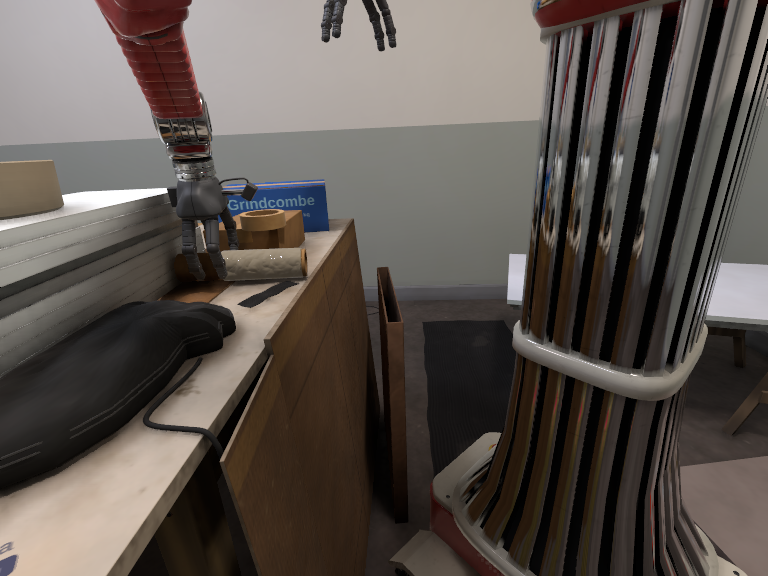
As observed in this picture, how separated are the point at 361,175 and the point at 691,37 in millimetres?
1961

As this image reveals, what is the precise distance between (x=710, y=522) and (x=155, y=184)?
2.865 metres

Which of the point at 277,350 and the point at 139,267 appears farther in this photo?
the point at 139,267

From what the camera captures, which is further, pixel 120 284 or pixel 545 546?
pixel 545 546

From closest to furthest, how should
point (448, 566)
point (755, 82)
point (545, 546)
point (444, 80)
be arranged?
point (755, 82) < point (545, 546) < point (448, 566) < point (444, 80)

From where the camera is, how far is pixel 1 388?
0.982 ft

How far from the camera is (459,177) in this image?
2187 millimetres

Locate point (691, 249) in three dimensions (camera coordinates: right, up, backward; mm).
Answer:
(328, 41, -402)

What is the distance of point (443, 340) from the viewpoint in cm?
194.0

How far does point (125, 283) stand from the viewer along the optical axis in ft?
1.770

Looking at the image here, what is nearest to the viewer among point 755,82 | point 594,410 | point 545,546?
point 755,82

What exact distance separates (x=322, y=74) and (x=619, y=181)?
6.606 ft

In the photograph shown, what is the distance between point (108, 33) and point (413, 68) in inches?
64.83

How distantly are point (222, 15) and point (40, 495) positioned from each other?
7.820ft

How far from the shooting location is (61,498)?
266mm

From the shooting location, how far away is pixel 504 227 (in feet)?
7.466

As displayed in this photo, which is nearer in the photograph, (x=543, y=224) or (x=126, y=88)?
(x=543, y=224)

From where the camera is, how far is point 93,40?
6.672 feet

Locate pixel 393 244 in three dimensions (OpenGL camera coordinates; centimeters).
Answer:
(5.9, 27.2, -234.9)

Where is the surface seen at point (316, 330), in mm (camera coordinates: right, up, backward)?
(-119, -75, -661)

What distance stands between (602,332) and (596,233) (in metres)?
0.124

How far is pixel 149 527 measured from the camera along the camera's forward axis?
252 millimetres

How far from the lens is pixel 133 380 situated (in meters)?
0.341
